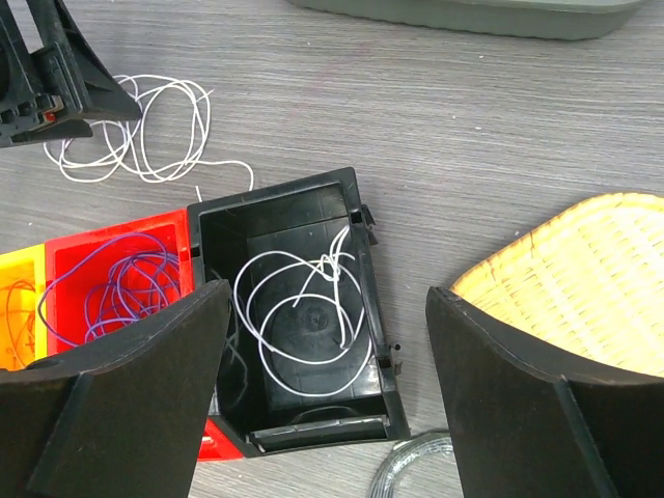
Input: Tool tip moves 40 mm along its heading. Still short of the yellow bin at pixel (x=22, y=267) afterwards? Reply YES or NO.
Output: YES
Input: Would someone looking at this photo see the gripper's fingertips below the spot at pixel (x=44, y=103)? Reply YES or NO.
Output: YES
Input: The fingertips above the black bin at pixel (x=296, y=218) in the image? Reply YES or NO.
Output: NO
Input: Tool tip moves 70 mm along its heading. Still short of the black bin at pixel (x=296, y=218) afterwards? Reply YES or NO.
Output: YES
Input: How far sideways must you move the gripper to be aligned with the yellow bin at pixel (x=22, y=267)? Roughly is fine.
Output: 24 cm to the left
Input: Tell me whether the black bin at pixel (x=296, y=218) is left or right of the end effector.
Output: left
